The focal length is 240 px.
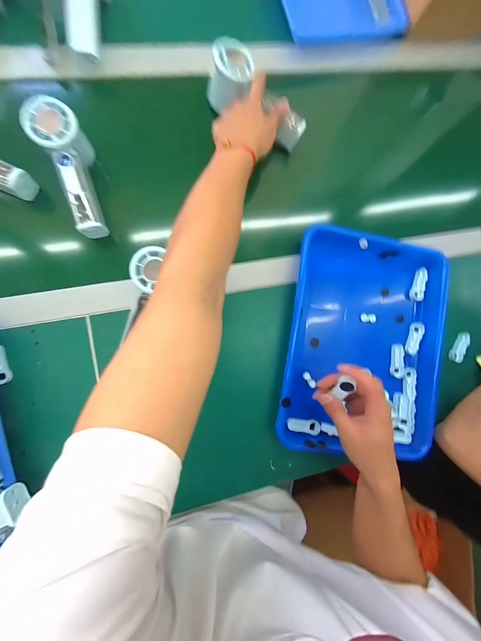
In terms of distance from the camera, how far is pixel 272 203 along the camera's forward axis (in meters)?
1.306

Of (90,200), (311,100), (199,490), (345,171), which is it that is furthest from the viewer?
(345,171)

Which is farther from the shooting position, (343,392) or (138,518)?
(343,392)

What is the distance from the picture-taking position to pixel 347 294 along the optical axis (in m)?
0.383

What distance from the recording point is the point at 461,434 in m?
0.351

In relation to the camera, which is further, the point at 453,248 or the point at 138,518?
the point at 453,248

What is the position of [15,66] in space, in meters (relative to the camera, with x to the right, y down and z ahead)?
(-0.365, -0.412, 0.382)

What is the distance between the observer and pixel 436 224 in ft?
3.673

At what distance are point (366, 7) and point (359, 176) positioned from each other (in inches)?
30.43

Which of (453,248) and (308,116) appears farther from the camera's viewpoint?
(308,116)

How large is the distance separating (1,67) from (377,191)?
4.469ft

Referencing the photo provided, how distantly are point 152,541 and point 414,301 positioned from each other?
1.487 feet

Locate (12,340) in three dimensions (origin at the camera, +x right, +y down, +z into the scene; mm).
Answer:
(-301, 27, 312)

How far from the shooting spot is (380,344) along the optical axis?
0.388m

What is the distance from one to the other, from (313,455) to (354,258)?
313mm

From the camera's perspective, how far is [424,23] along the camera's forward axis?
1.224ft

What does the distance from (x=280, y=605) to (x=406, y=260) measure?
0.440m

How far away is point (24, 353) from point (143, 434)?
0.967 ft

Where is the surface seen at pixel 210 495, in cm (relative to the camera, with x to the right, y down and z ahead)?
(-4.6, 26.4, 35.7)

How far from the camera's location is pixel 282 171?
1179 millimetres

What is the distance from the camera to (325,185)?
1165mm

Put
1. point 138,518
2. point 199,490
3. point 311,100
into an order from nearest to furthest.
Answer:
point 138,518 < point 199,490 < point 311,100

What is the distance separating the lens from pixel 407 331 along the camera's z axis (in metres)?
0.389
